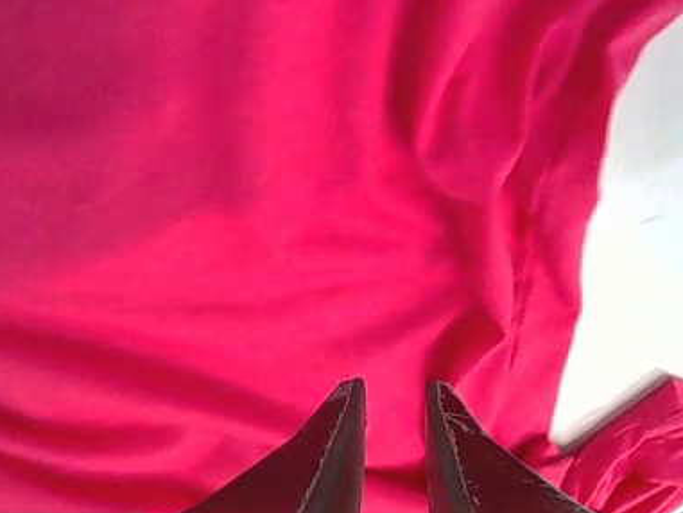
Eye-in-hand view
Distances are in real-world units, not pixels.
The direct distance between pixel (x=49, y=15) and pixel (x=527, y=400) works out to 23.1 cm.
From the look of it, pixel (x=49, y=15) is 17.1 cm from the camera.
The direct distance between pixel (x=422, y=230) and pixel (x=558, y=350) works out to 9.7 cm.
